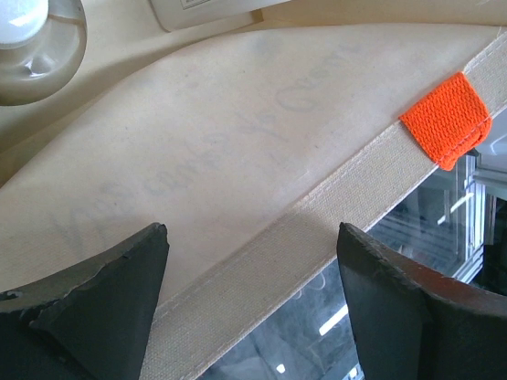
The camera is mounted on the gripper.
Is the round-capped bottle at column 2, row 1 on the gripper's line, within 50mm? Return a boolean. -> false
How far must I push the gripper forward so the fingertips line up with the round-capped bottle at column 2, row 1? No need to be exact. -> That'd be 0.03m.
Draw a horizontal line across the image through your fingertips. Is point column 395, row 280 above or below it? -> Point column 395, row 280 appears below the fingertips in the image.
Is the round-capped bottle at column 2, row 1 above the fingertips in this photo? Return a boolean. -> True.
